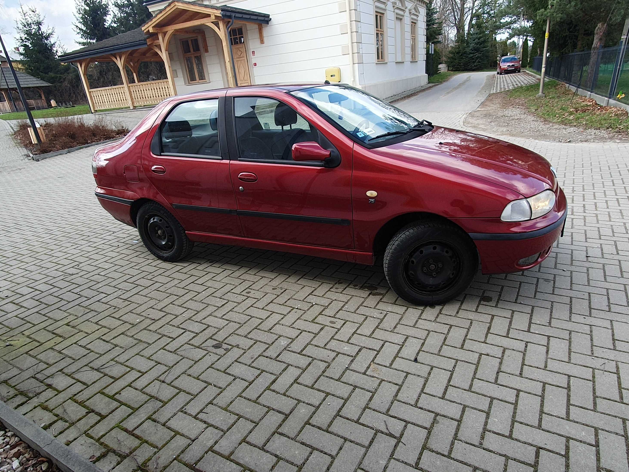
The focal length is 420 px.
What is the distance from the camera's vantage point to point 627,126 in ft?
31.6

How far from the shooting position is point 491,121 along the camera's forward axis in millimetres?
12705

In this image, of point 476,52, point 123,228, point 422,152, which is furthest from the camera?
point 476,52

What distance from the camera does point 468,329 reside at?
2.94 meters

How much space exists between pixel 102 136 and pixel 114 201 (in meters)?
12.3

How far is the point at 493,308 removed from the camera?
316 centimetres

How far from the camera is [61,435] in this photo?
2.37 metres

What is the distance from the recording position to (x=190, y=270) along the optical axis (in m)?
4.36

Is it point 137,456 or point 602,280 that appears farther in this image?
point 602,280

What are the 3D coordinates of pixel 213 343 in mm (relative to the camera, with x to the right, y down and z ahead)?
(-738, 787, 3072)

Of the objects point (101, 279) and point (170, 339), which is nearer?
point (170, 339)

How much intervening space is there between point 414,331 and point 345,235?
2.97 feet

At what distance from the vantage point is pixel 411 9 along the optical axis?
24949 millimetres

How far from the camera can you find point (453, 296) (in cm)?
316

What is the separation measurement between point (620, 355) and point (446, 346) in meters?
1.05

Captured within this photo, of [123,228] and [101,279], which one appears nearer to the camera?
[101,279]

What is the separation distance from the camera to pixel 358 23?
16.7 metres

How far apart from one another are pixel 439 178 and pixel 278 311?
164 cm

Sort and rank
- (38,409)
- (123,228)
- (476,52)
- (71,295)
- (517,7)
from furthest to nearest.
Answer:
1. (476,52)
2. (517,7)
3. (123,228)
4. (71,295)
5. (38,409)

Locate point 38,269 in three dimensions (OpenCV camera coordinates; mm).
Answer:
(-3080, 377, 4765)

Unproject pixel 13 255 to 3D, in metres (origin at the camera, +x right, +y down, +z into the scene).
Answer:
(-3.73, 0.24, 5.29)

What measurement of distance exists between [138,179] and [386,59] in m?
19.1

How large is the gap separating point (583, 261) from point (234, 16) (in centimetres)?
1665
